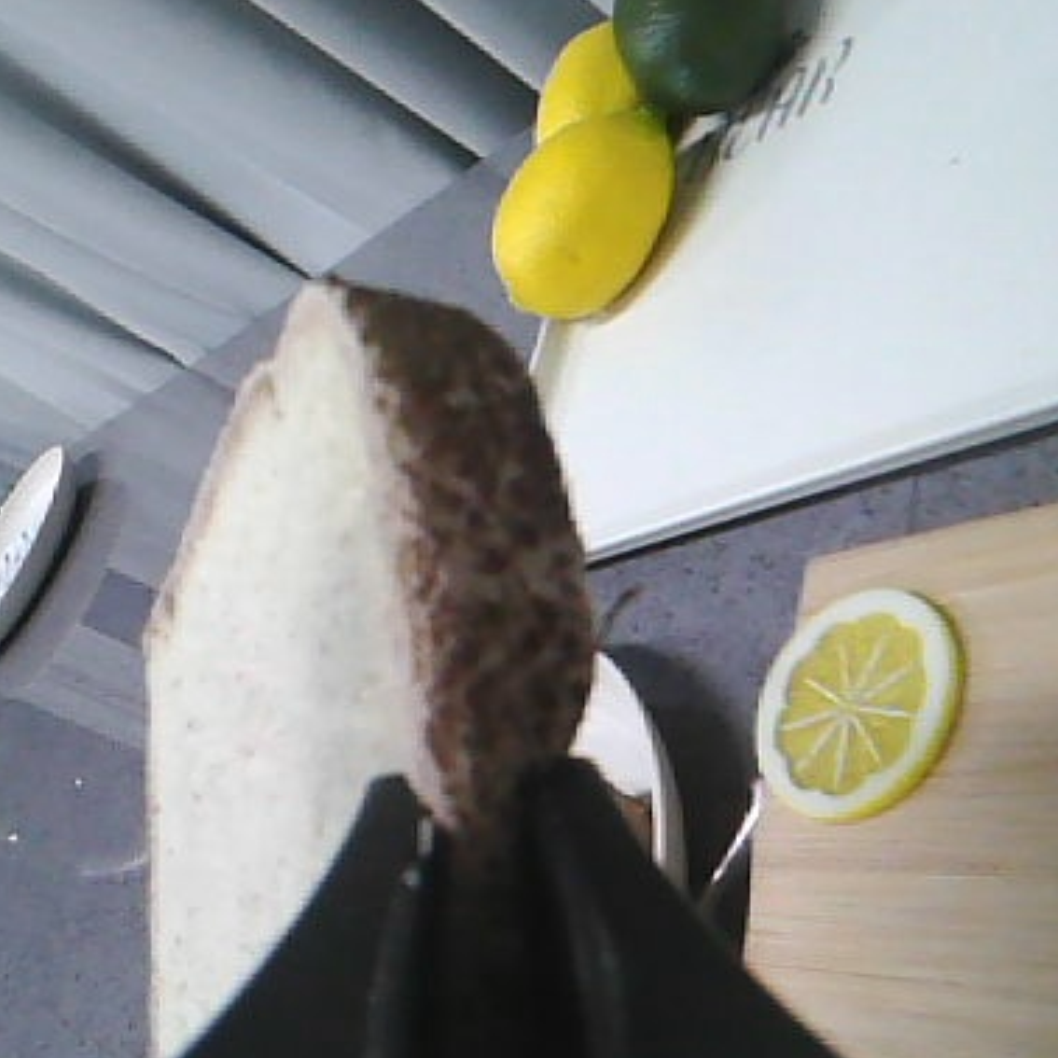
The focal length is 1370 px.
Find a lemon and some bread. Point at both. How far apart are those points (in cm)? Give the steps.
Lemon: at (860, 695), depth ≈ 32.3 cm
Bread: at (376, 611), depth ≈ 12.0 cm
Gap across the image ≈ 10.6 cm
Depth gap = 32.3 − 12.0 = 20.3 cm
Straight-line distance = √(gap across the image² + depth gap²) = √(10.6² + 20.3²) = 22.9 cm
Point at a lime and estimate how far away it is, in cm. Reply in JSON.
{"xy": [698, 9], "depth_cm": 51.2}
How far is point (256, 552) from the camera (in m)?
0.151
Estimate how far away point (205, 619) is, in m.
0.169
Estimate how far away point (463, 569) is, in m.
0.106
